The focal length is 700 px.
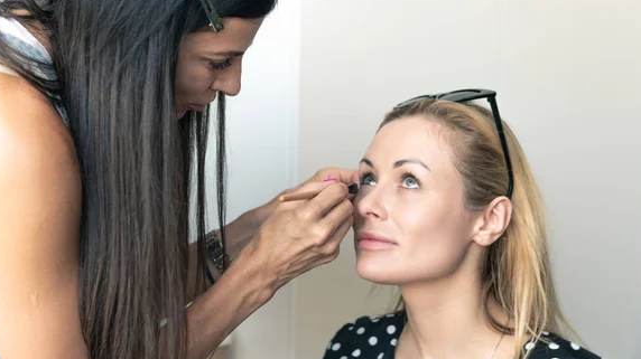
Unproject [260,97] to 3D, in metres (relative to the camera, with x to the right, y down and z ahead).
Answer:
(-0.14, -0.19, 1.60)

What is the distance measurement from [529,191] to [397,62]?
0.54m

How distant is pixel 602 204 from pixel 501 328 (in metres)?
0.87

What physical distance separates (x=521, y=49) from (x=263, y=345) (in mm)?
976

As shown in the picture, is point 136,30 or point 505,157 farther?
point 505,157

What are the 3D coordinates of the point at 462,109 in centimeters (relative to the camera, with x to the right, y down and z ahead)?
(25, -12, 124)

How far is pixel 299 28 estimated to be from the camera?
1571 mm

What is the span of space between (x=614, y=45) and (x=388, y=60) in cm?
67

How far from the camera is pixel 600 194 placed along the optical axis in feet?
6.30

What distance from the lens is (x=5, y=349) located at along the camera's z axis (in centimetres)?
82

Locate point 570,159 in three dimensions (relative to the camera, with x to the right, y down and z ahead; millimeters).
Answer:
(669, -54, 1879)

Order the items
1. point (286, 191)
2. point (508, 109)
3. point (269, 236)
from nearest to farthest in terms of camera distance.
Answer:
point (269, 236), point (286, 191), point (508, 109)

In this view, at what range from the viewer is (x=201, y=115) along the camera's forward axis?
1172 millimetres

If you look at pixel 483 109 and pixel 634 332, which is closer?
pixel 483 109

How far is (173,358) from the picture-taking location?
970mm

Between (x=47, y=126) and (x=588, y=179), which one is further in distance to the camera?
(x=588, y=179)

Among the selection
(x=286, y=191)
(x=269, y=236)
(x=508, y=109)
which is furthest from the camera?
(x=508, y=109)

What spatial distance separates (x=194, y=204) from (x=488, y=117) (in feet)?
1.76

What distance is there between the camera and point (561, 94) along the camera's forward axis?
1842 millimetres

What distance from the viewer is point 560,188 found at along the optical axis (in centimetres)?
189

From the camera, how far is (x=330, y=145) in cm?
163

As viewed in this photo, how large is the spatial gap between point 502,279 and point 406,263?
0.71ft

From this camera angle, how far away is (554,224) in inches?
74.7
